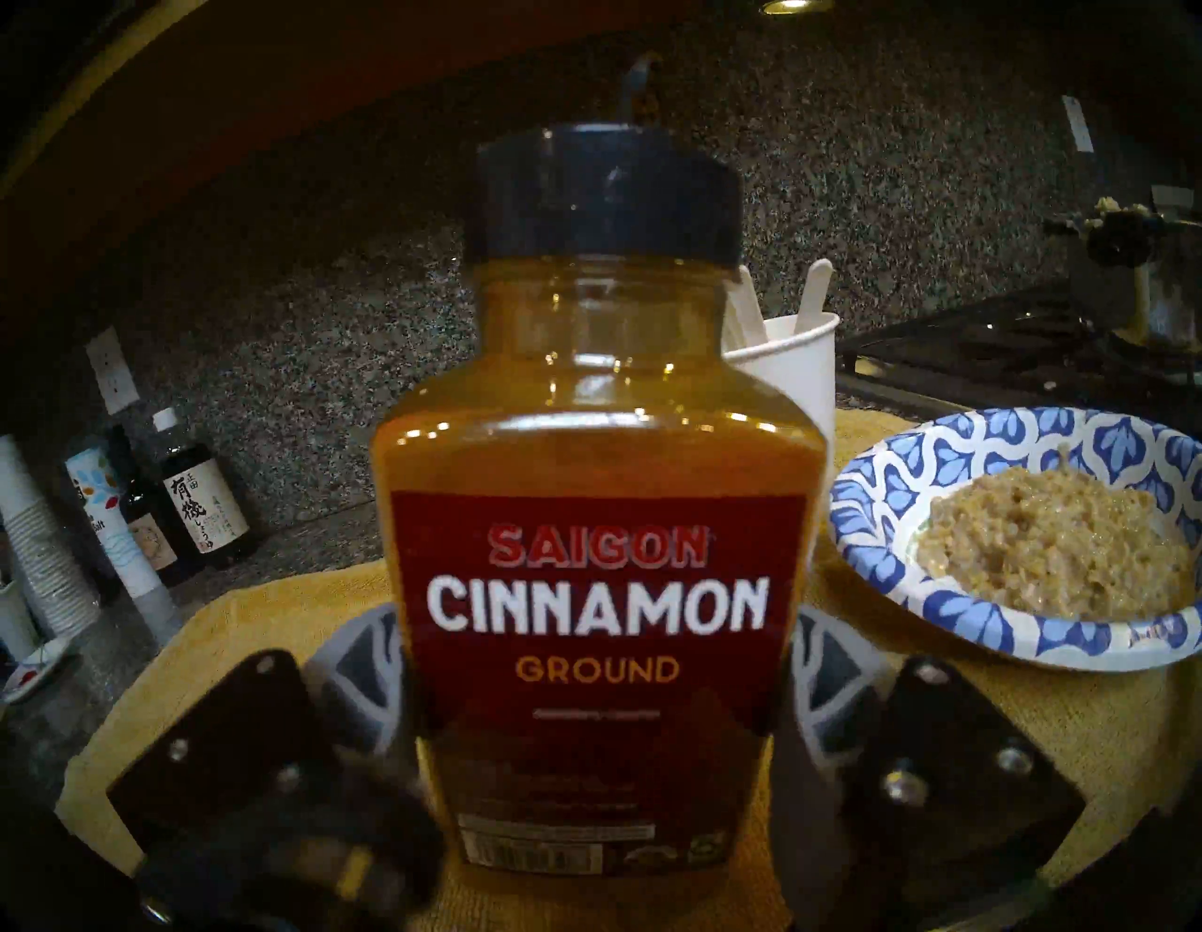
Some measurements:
(1) Check whether the width of the jar at x=598, y=500 is under 6 inches.
Solution: Yep.
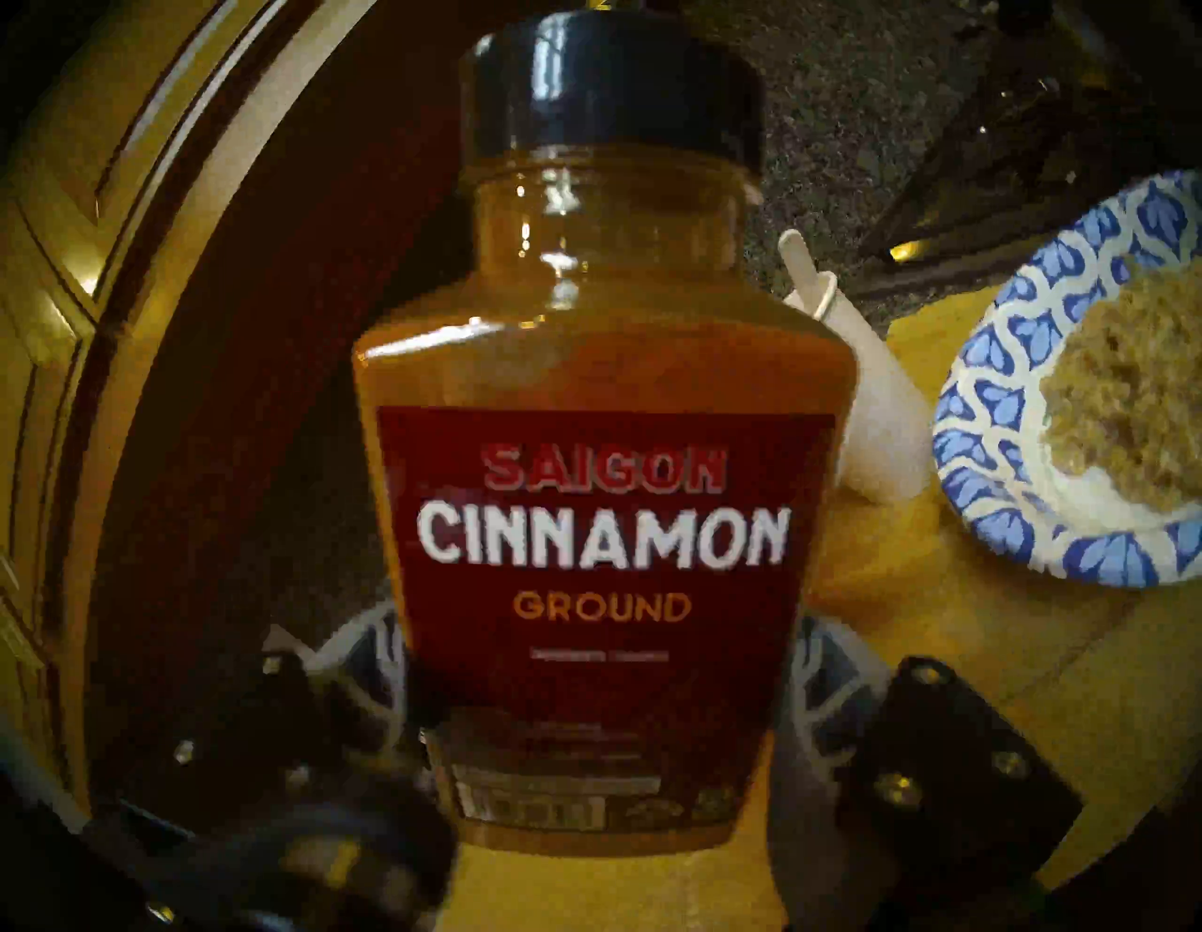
(2) Check whether the width of the Saigon ground cinnamon jar at x=603, y=428 is under 1.8 inches.
Solution: Nope.
